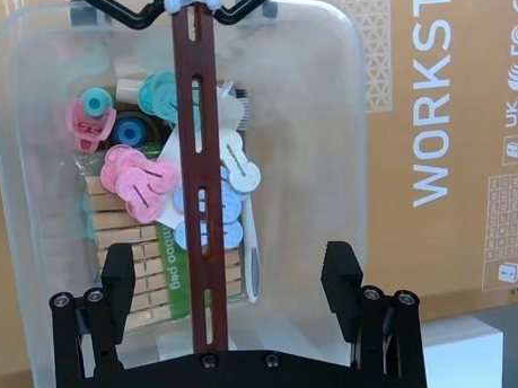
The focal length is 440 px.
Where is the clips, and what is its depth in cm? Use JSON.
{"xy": [139, 176], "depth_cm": 32.6}
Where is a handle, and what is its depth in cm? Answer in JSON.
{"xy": [251, 249], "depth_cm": 39.3}
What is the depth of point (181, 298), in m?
0.39
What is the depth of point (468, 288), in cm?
46.2
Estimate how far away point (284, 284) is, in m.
0.42
